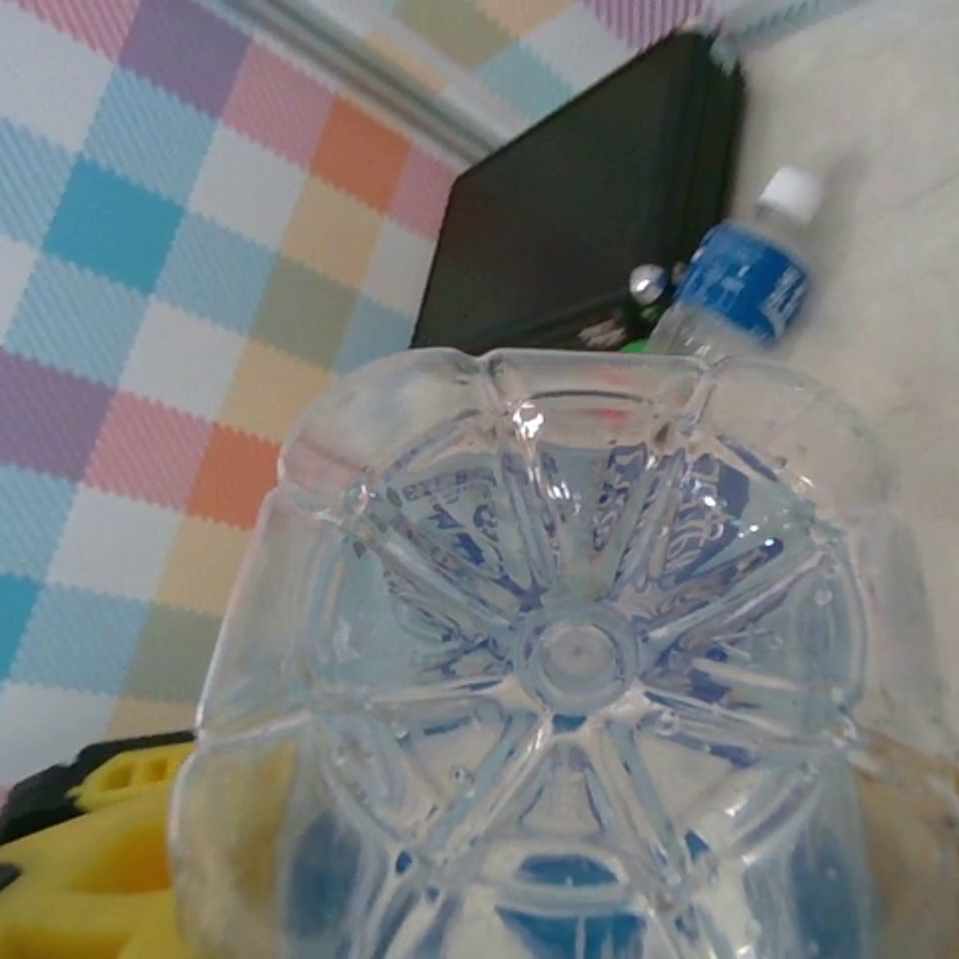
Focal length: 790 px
The object referred to as the bottle at (742, 290) is roughly 0.113 metres long.
For the bottle at (742, 290), the width is 0.064 metres.
